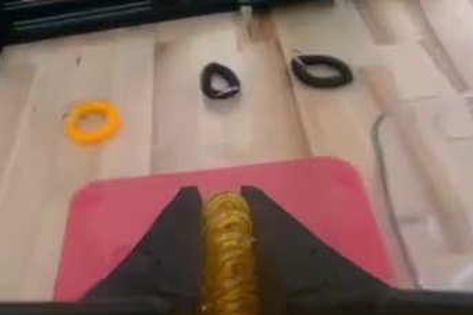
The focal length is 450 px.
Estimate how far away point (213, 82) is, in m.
0.458
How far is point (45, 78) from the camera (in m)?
0.512
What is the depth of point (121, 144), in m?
0.421
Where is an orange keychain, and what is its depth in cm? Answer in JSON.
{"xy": [93, 108], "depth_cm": 45.8}
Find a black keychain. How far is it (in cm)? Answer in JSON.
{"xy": [213, 70], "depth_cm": 46.3}
